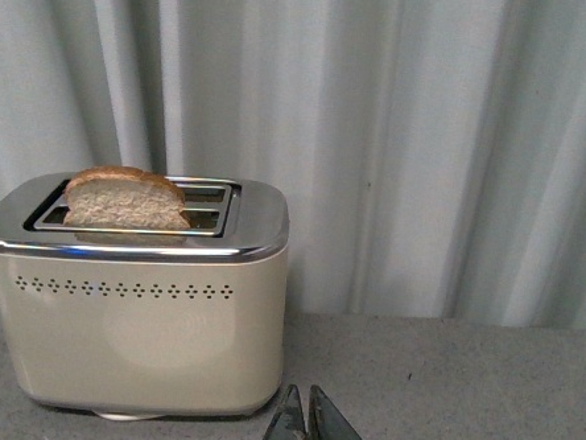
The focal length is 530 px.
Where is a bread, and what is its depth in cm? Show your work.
Pixel: (106, 196)
Edge pixels: (64, 195), (183, 199)
Apparent size = √((183 − 64)² + (199 − 195)²) = 119 px
Physical size ≈ 9.3 cm
Depth = focal length × physical size / apparent size = 530 × 9.3 / 119 = 41.4 cm
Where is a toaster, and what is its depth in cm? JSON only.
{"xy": [137, 321], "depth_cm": 41.9}
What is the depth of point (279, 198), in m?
0.477
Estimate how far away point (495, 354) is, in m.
0.579
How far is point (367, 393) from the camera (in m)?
0.522
